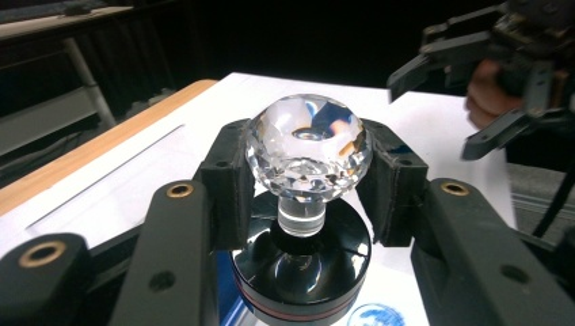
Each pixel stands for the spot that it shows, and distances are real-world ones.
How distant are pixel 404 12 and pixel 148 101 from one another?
6.459 feet

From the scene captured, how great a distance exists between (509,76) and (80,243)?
0.971 feet

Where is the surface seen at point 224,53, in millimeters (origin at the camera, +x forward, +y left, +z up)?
(1309, 283, 489)

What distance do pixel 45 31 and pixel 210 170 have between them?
4.175ft

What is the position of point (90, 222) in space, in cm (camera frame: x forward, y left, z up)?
(20.8, 14.1, -4.2)

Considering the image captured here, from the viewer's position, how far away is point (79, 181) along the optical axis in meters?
0.368

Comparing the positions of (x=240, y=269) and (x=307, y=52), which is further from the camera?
(x=307, y=52)

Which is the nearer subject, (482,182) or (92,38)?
(482,182)

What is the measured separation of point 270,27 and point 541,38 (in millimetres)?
996

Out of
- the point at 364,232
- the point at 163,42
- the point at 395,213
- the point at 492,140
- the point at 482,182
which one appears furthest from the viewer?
the point at 163,42

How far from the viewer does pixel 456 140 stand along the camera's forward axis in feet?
1.236

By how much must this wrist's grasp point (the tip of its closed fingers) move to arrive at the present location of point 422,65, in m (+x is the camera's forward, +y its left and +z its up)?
(0.132, -0.105, 0.075)

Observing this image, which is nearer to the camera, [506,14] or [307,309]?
[307,309]

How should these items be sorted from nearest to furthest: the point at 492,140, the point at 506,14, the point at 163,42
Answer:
the point at 492,140
the point at 506,14
the point at 163,42

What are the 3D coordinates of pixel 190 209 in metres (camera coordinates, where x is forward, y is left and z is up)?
(0.069, 0.023, -0.011)

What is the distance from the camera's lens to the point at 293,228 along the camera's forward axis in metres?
0.095

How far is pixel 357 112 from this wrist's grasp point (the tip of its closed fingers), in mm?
372

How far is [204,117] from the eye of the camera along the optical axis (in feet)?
1.593

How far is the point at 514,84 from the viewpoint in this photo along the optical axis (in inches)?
9.23

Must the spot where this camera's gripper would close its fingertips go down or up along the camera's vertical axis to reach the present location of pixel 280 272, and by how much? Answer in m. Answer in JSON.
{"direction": "down", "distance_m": 0.040}

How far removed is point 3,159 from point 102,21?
0.894m

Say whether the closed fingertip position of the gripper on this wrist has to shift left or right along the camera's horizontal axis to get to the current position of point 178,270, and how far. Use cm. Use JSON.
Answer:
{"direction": "left", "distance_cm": 2.4}

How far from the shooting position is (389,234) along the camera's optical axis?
87mm

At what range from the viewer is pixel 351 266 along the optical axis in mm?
97

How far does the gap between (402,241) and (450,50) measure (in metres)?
0.207

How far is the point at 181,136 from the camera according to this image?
0.892 ft

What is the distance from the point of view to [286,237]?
3.85 inches
